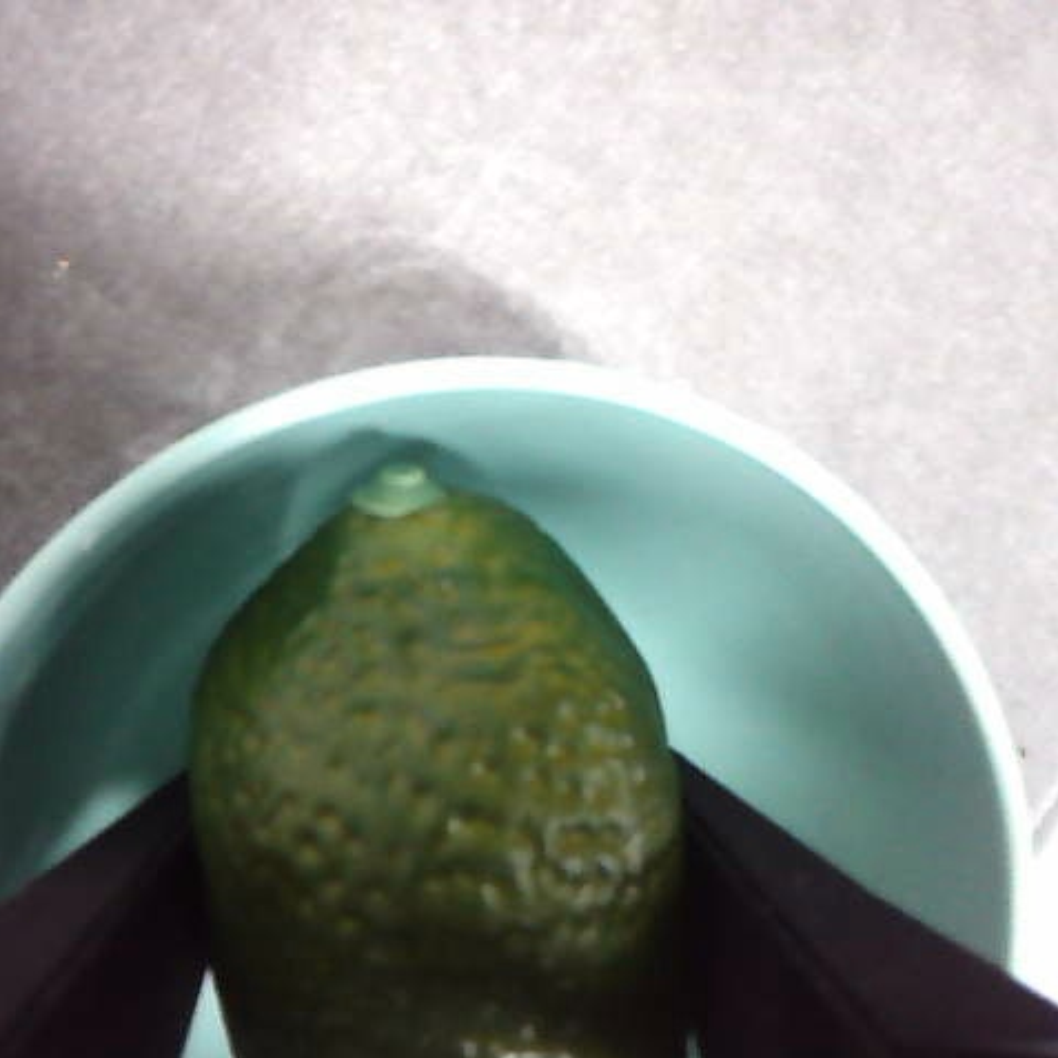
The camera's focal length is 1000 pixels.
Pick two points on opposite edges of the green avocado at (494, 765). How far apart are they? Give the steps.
Physical size ~ 4.8 cm
Endpoints: (189, 765), (673, 765)
Size in the image = 673 - 189 = 484 px
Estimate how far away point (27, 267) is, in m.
0.147
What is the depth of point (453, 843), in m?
0.089
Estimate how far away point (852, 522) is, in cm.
10.9
